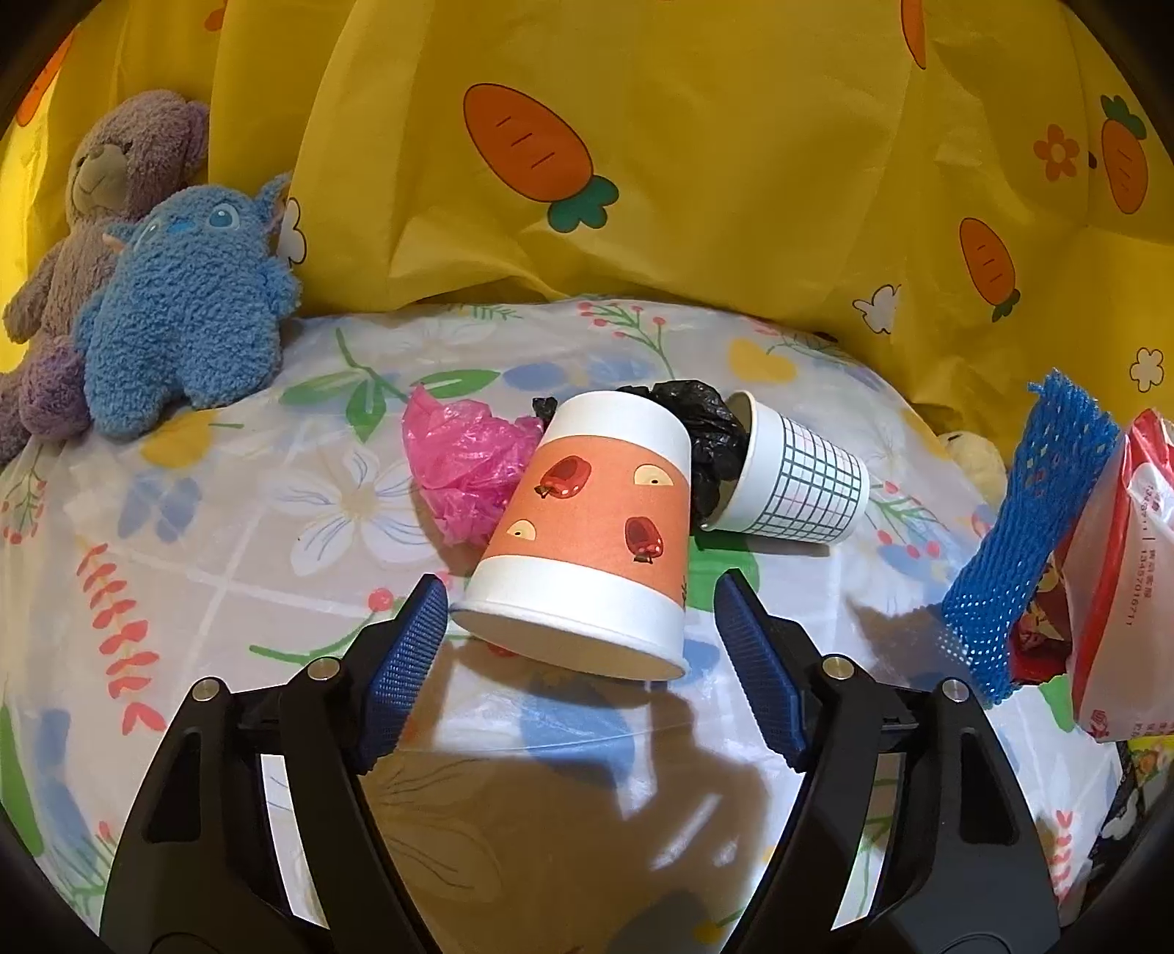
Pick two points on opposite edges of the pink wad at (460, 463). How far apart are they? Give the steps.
True size ≈ 5.3 cm
Edge pixels: (441, 532), (479, 401)
Apparent size = √((479 − 441)² + (532 − 401)²) = 136 px
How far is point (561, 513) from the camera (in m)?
0.11
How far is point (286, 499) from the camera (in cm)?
18.8
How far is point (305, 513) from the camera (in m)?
0.18
